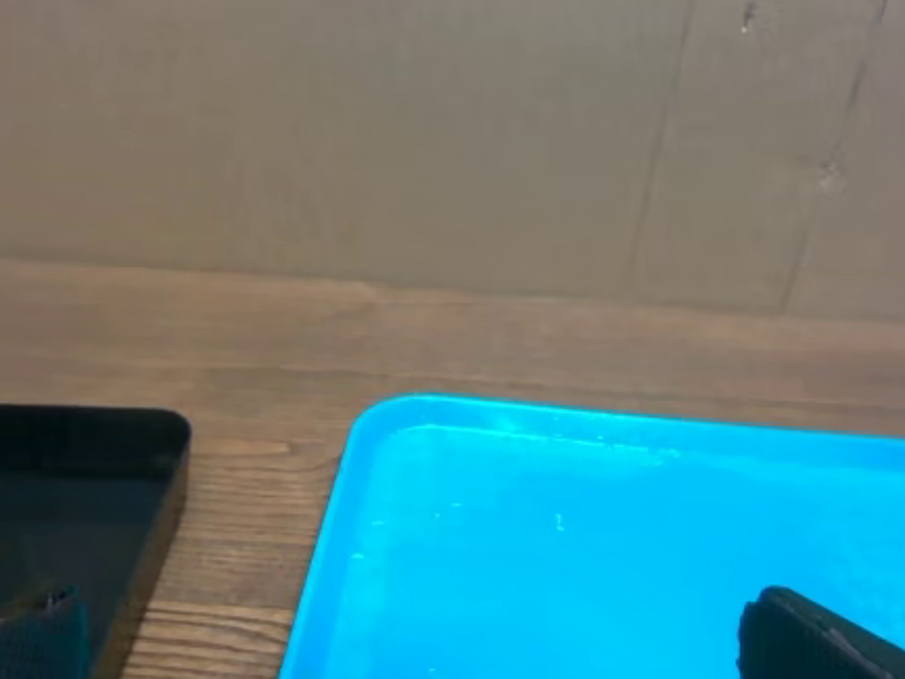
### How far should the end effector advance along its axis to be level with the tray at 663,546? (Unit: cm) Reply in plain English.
Approx. 20.2 centimeters.

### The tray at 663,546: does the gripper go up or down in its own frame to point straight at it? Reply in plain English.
Move down.

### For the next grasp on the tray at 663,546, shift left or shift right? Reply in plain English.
Right for the tray at 663,546.

